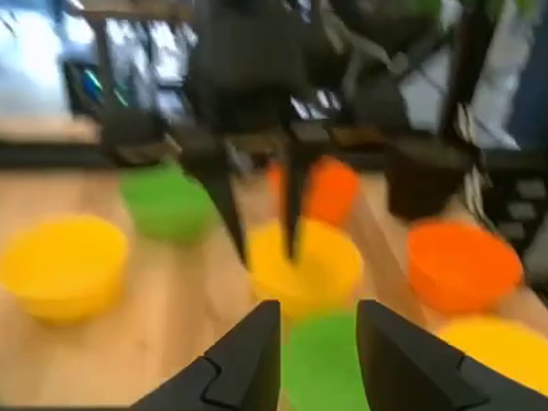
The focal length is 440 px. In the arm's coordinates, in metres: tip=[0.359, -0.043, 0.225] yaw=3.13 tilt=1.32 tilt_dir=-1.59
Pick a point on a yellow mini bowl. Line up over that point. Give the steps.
Yellow mini bowl: pixel (61, 260)
Spot straight below the gripper: below the picture
Offset right in the picture ≈ -0.239 m
Offset up in the picture ≈ 0.289 m
Picture right, in the arm's axes = (cos(yaw), sin(yaw)) = (cos(3.13), sin(3.13)) = (-1.000, 0.012)
Picture up, in the arm's axes = (-sin(yaw), cos(yaw)) = (-0.012, -1.000)
Move = offset right × picture right + offset up × picture up = -0.239 × (-1.000, 0.012) + 0.289 × (-0.012, -1.000) = (0.236, -0.292) m
Goal = tip + move = (0.359, -0.043) + (0.236, -0.292) = (0.595, -0.335) m
Length of the move = √(0.236² + (-0.292)²) = 0.375 m
Lined up before moving (within 0.02 m)? 0.375 ≥ 0.02, so no
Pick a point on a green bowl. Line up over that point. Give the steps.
Green bowl: pixel (322, 375)
Spot straight below the gripper: below the picture
Offset right in the picture ≈ 0.028 m
Offset up in the picture ≈ 0.166 m
Picture right, in the arm's axes = (cos(yaw), sin(yaw)) = (cos(3.13), sin(3.13)) = (-1.000, 0.012)
Picture up, in the arm's axes = (-sin(yaw), cos(yaw)) = (-0.012, -1.000)
Move = offset right × picture right + offset up × picture up = 0.028 × (-1.000, 0.012) + 0.166 × (-0.012, -1.000) = (-0.030, -0.166) m
Goal = tip + move = (0.359, -0.043) + (-0.030, -0.166) = (0.329, -0.209) m
Length of the move = √((-0.030)² + (-0.166)²) = 0.169 m
Lined up before moving (within 0.02 m)? 0.169 ≥ 0.02, so no
